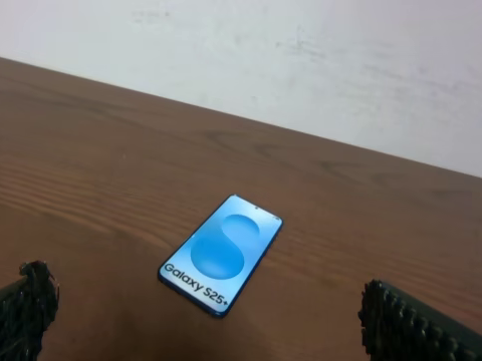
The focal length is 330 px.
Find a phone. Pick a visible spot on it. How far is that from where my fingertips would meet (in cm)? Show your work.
Where the fingertips would meet: pixel (206, 296), depth ≈ 9.5 cm
Phone: pixel (208, 269), depth ≈ 31.4 cm
Ahead = object depth − fingertip depth = 31.4 − 9.5 = 21.9 cm
Right of the fingertips ≈ 0.0 cm
Down from the fingertips ≈ 5.1 cm
Total distance = √(ahead² + right² + down²) = √(21.9² + 0.0² + 5.1²) = 22.5 cm
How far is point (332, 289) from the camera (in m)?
0.34
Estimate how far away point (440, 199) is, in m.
0.53
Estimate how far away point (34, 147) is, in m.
0.41
